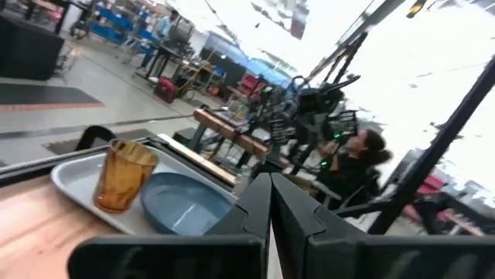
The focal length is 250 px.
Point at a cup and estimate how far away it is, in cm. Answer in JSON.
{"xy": [131, 162], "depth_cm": 41.1}
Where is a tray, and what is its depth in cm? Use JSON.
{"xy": [76, 173], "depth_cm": 47.9}
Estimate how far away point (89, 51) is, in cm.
524.5
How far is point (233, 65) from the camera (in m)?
5.478
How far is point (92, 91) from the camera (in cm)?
347.8
